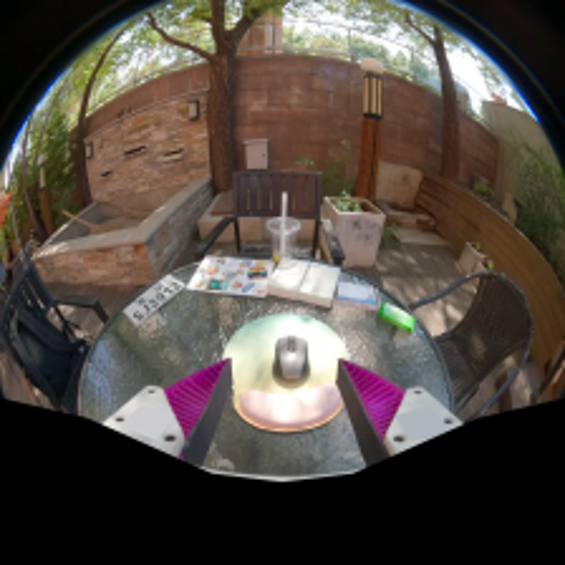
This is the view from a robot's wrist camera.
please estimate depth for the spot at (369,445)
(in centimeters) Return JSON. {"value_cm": 6.7}
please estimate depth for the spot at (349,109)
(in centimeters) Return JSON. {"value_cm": 237.9}
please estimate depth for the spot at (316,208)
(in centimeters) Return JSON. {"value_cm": 118.3}
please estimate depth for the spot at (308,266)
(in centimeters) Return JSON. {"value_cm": 57.8}
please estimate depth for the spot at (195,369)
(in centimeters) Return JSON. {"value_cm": 36.1}
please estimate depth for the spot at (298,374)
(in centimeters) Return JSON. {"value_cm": 33.9}
